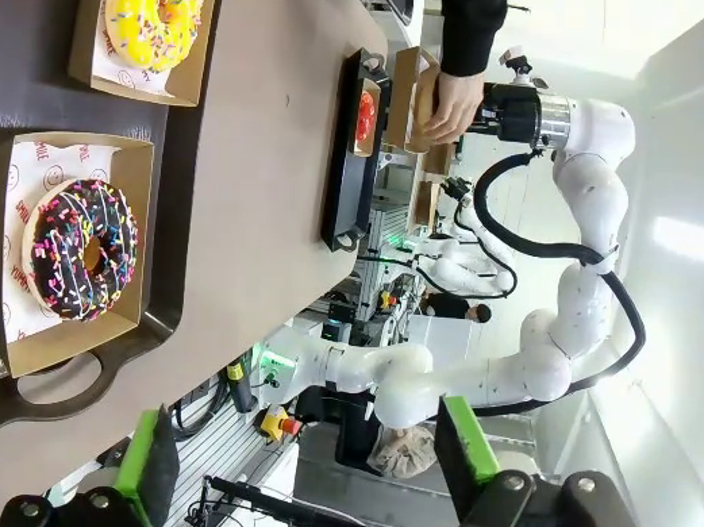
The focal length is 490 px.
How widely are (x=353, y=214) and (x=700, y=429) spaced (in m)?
2.580

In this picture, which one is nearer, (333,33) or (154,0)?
(154,0)

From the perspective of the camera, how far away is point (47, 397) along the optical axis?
0.993ft

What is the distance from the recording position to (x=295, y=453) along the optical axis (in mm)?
1397

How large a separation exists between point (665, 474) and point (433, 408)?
8.253 ft

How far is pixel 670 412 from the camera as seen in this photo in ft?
8.589

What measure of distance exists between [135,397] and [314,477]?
451.9cm

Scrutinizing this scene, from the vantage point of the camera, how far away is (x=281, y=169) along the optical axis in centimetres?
68.3

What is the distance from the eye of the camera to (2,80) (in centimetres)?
22.2

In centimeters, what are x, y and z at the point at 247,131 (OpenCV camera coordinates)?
(-12.3, -15.7, 55.8)

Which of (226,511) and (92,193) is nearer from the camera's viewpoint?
(92,193)

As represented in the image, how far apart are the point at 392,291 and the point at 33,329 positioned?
274.9 centimetres

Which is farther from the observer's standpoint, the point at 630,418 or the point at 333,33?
the point at 630,418

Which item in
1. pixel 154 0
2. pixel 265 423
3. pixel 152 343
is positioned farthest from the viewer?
pixel 265 423

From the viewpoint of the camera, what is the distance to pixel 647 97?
364.1 centimetres

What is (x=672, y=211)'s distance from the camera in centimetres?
313.6

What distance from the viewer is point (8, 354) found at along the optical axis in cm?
23.7

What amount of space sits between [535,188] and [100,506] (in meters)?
4.989

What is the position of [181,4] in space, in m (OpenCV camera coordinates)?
(-0.125, -0.195, 0.316)

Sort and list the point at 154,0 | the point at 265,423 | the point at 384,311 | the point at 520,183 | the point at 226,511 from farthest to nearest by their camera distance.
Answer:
the point at 520,183 → the point at 384,311 → the point at 265,423 → the point at 226,511 → the point at 154,0

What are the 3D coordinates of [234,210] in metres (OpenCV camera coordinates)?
(-0.139, -0.063, 0.568)

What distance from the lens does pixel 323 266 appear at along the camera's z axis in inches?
39.58

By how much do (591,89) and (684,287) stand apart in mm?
2054
